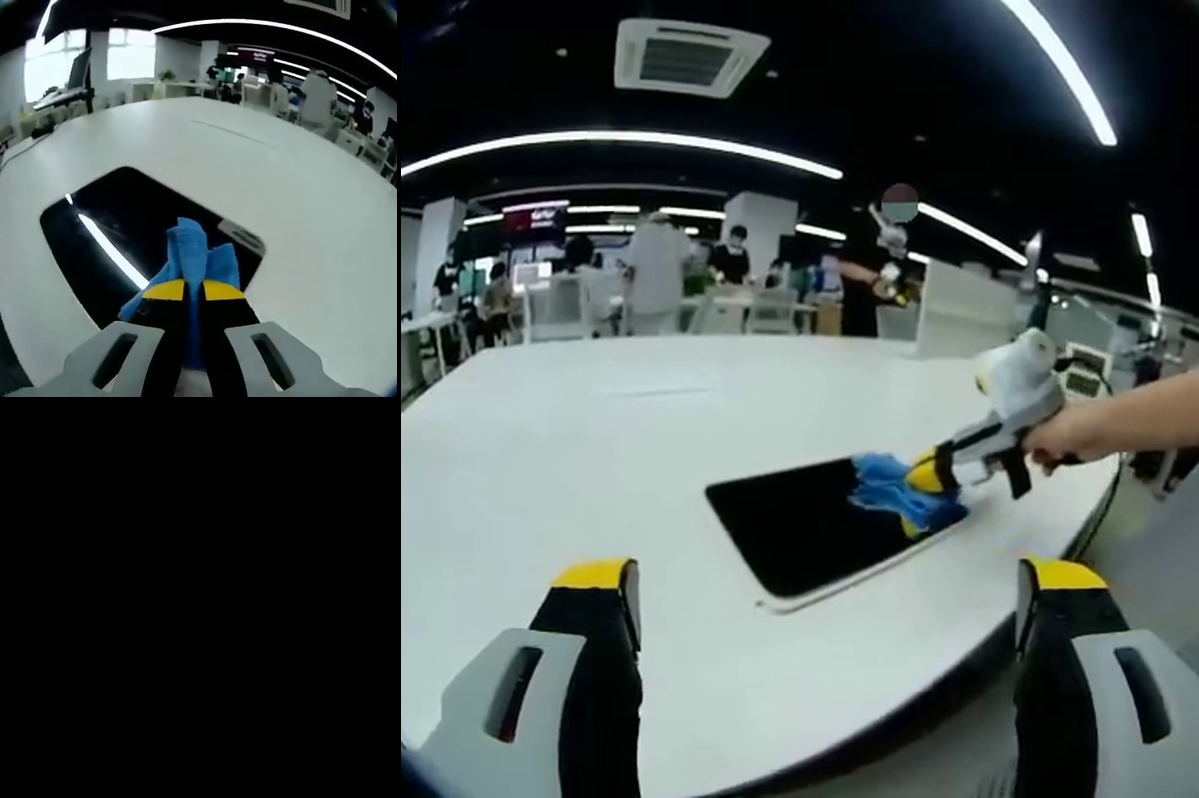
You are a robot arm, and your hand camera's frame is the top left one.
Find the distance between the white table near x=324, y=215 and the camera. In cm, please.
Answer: 22.4 cm from the camera.
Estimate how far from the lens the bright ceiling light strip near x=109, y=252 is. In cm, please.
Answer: It's about 13.6 cm away.
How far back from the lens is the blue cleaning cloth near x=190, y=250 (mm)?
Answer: Roughly 116 mm from the viewpoint.
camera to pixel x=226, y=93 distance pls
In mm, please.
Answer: It's roughly 3911 mm from the lens.
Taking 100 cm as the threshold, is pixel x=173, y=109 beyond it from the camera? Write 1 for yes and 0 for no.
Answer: 0
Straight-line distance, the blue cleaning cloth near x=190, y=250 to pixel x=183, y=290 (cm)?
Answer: Roughly 3.4 cm.
